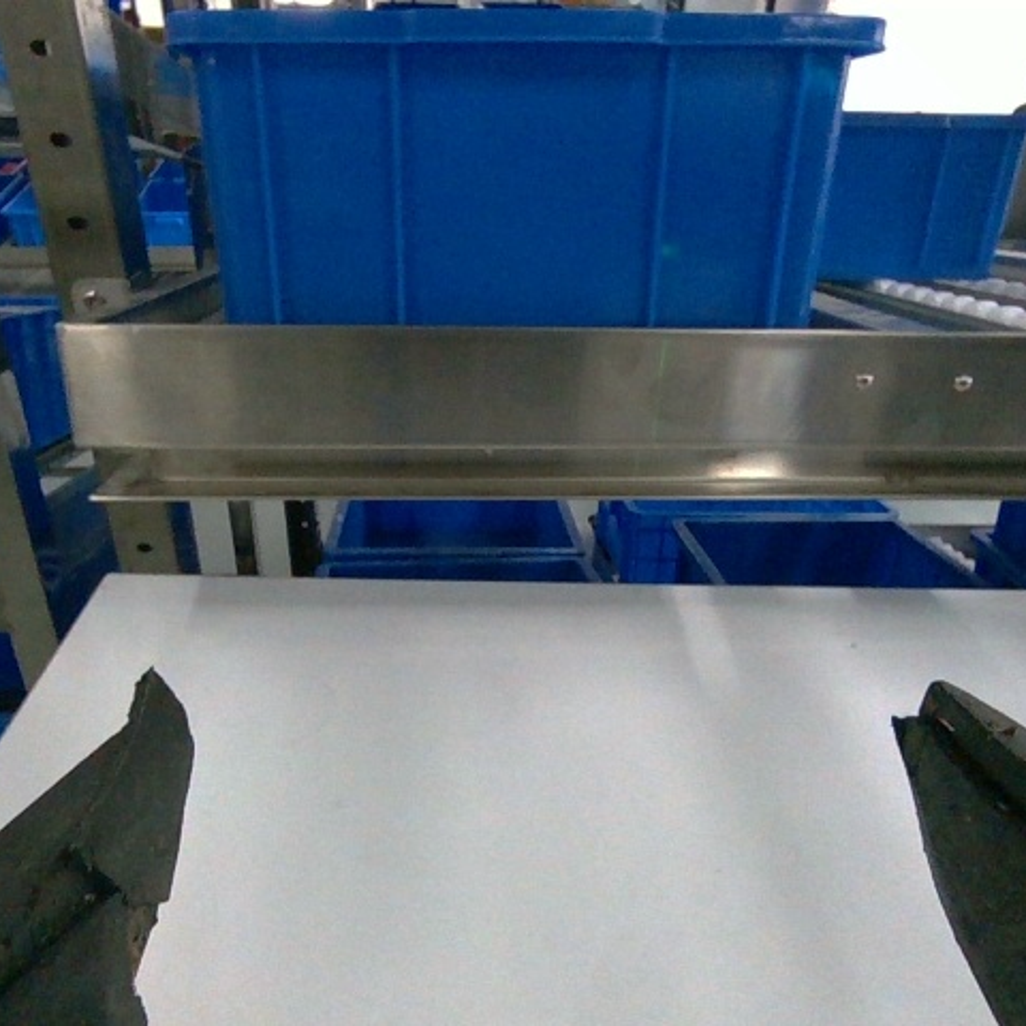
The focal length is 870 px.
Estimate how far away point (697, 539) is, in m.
1.261
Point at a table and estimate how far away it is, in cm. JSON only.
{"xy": [522, 794], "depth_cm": 42.8}
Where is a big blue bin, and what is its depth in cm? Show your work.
Pixel: (522, 174)
Edge pixels: (207, 162), (831, 168)
Size in the image = √((831 − 207)² + (168 − 162)²) = 624 px
Physical size ≈ 33.0 cm
Distance = focal length × physical size ÷ size in the image = 870 × 33.0 ÷ 624 = 46.0 cm
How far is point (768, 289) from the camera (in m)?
0.483
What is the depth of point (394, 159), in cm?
44.8
